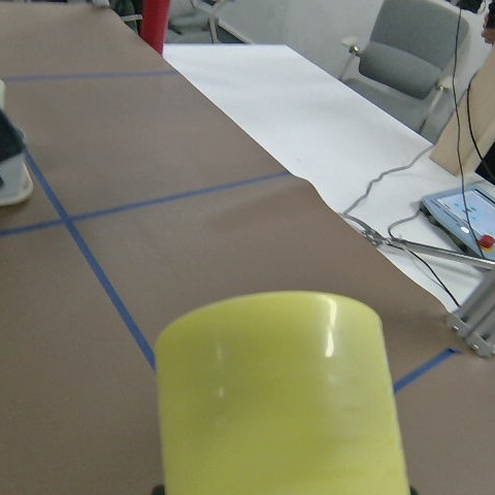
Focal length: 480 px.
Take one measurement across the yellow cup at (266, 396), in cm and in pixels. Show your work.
Real size ≈ 6.2 cm
Endpoints: (158, 403), (391, 390)
Size in pixels = √((391 - 158)² + (403 - 390)²) = 233 px
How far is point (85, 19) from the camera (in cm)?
114.7
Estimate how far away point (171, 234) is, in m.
0.647
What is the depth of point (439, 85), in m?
2.372
